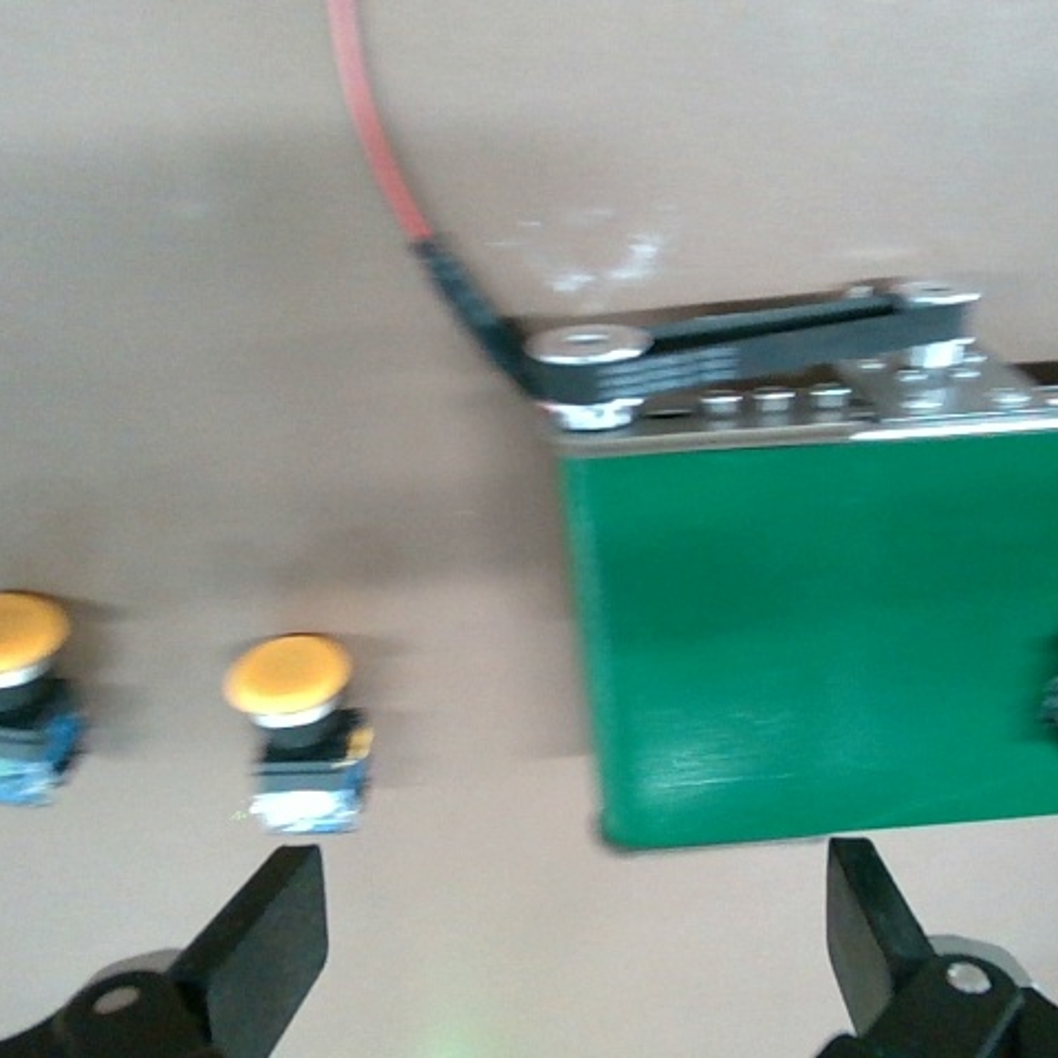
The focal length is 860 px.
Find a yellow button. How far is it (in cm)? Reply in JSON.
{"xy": [292, 673], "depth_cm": 30.9}
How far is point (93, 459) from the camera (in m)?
0.28
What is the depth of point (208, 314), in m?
0.26
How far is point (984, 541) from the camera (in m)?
0.24
